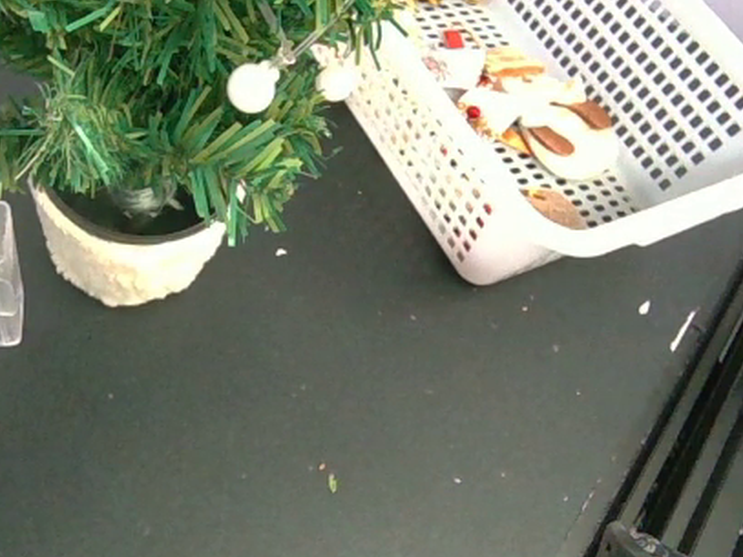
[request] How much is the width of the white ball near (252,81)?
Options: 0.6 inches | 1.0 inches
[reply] 0.6 inches
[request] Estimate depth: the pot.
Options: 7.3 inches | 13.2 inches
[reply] 13.2 inches
